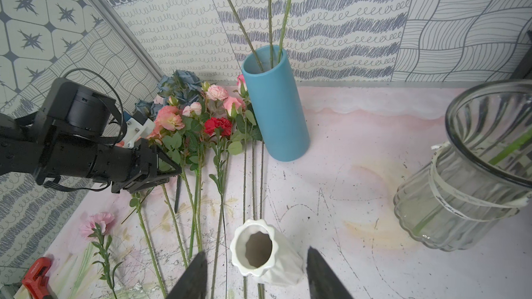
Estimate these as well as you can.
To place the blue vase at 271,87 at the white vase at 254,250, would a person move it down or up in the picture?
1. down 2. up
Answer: 1
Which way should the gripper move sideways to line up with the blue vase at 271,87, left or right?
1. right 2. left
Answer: 1
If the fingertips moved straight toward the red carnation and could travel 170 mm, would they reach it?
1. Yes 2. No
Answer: 2
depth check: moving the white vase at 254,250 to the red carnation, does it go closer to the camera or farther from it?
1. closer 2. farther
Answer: 2
